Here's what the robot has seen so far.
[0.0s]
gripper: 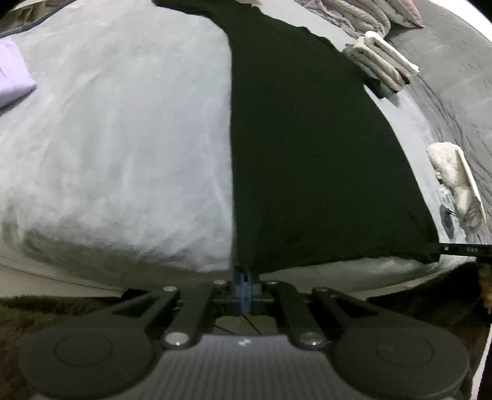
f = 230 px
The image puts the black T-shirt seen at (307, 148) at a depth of 0.222 meters.
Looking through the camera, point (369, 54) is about 0.451 meters away.
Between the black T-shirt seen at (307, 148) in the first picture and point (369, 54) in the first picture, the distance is 0.528 meters.
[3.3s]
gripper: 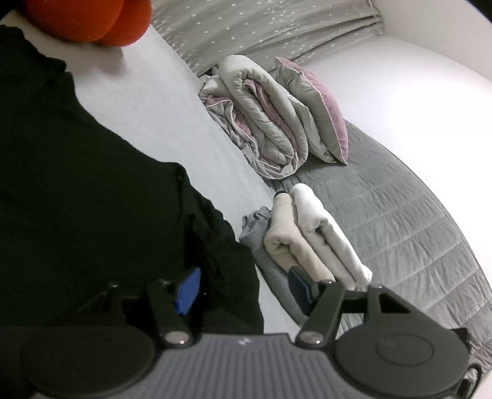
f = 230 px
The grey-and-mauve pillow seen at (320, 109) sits 0.799 meters from the camera.
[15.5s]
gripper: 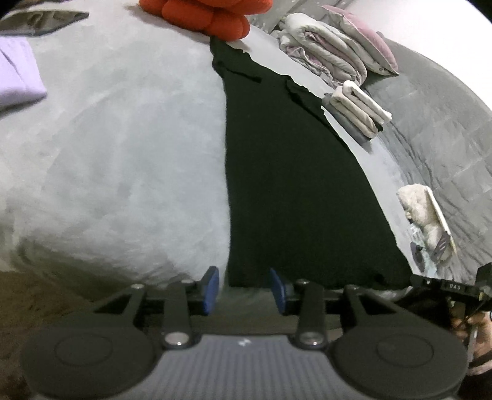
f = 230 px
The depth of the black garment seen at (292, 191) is 0.256 meters.
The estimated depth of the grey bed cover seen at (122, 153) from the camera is 0.159 meters.
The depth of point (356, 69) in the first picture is 0.463 meters.
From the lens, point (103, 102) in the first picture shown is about 0.148 meters away.
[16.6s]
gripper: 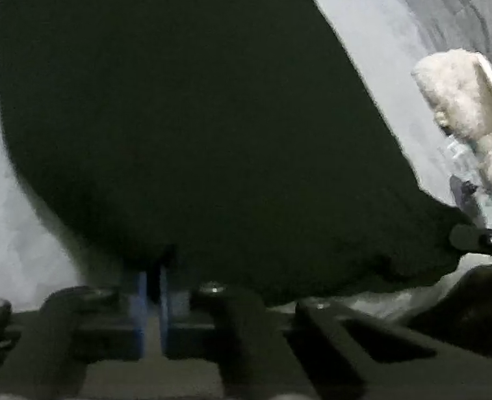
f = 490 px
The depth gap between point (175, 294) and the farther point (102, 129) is 0.074 meters.
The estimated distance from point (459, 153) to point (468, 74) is 0.165 meters.
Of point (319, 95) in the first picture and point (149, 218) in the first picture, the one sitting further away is point (319, 95) in the first picture.
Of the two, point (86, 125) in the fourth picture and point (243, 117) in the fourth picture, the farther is point (243, 117) in the fourth picture.
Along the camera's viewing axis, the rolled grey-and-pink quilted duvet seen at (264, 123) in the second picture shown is 0.787 meters out.
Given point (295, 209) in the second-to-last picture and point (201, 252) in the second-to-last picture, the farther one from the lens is point (295, 209) in the second-to-last picture.
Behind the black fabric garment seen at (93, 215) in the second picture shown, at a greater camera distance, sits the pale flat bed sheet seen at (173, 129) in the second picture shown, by 0.205 meters.
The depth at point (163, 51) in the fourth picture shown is 0.238 meters.
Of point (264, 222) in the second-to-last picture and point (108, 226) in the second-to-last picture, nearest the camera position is point (108, 226) in the second-to-last picture.
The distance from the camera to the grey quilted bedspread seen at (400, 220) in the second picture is 0.753 meters.
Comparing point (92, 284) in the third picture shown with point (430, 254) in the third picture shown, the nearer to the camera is point (92, 284) in the third picture shown.
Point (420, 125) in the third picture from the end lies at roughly 1.021 meters from the camera.
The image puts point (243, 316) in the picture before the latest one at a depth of 0.186 meters.
